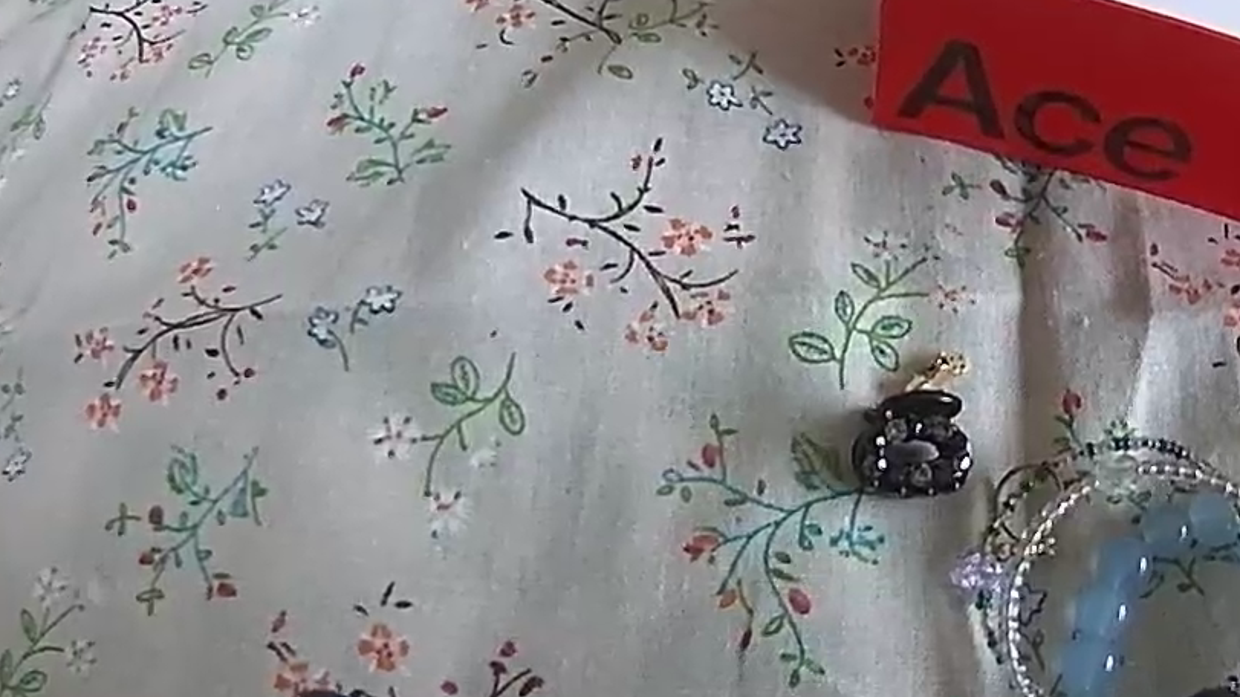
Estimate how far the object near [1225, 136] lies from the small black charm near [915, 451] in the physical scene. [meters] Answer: approx 0.106 m
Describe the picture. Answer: A pale floral cloth with a small dark charm, some beaded bracelets at the lower right, and a red item printed with "Ace" at the upper right.
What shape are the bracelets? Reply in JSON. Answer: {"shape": "round"}
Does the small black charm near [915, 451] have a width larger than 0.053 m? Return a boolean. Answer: false
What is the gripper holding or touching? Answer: No gripper is visible, and nothing can be seen being held.
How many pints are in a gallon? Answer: There are 8 pints in a gallon.
